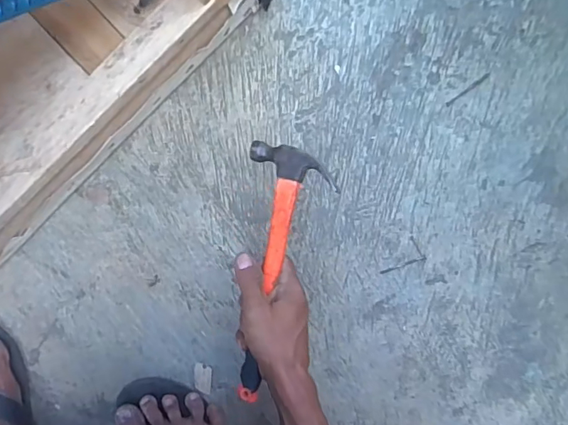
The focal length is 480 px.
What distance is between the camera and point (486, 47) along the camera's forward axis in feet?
1.991

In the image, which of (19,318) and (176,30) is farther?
(19,318)

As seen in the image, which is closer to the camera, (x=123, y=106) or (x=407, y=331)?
(x=123, y=106)

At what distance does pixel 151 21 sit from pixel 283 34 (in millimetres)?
176

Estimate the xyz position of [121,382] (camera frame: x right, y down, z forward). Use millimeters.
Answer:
(-205, 214, 592)

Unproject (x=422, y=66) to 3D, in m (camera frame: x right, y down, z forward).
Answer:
(0.168, -0.176, 0.607)

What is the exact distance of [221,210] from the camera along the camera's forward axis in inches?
23.75

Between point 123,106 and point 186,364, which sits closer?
point 123,106

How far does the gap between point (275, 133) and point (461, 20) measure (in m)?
0.261

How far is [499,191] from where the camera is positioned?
0.608 m

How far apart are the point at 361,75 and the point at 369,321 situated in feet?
0.999

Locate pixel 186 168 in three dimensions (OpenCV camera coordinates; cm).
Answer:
(-12.1, -5.4, 60.5)

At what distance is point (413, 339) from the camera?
602mm

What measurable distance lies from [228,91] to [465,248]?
352 mm

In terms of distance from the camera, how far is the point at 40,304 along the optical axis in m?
0.598

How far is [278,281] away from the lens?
0.484 m

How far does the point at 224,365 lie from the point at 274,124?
30.6cm

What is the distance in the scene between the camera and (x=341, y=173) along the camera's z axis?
1.994 ft

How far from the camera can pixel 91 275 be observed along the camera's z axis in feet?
1.972

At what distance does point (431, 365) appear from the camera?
0.602 meters
